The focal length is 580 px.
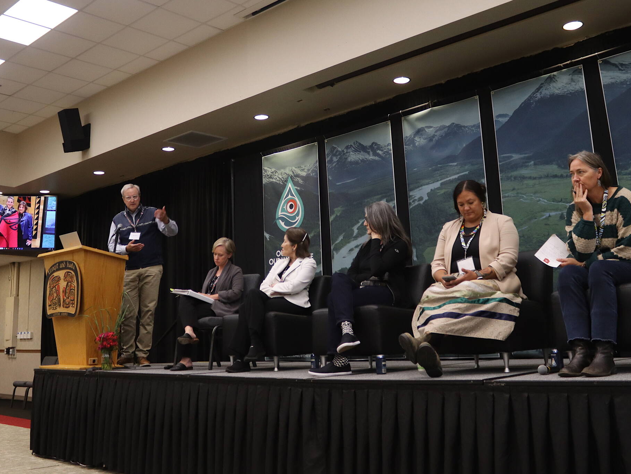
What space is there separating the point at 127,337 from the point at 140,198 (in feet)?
9.50

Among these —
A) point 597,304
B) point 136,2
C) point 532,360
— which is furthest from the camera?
point 136,2

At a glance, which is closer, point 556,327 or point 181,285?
point 556,327

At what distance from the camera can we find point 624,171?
4.18 m

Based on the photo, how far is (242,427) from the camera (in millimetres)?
2868

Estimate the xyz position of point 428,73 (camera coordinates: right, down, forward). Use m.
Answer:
(0.99, -1.42, 5.04)

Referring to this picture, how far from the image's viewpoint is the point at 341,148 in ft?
19.1

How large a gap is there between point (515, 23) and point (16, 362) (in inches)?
357

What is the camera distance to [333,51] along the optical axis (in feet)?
15.5

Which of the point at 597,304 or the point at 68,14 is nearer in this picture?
the point at 597,304

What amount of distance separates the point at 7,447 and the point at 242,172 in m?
3.59

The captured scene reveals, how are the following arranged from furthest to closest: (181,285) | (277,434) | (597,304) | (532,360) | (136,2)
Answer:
1. (181,285)
2. (136,2)
3. (532,360)
4. (277,434)
5. (597,304)

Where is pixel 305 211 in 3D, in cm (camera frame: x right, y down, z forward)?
(-11, -27, 607)

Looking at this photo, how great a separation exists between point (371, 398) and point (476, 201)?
4.11 feet

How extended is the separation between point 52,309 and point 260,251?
2.39 meters

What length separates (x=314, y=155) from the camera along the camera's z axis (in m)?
6.02

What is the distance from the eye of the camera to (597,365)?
2149mm

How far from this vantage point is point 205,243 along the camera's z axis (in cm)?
695

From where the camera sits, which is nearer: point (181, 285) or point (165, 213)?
point (165, 213)

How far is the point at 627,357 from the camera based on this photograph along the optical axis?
3.92m

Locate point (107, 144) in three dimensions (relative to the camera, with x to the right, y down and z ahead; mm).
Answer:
(-2390, -1068, 6644)

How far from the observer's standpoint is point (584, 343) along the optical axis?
2.30 meters

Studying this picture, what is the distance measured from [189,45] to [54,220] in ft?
12.3
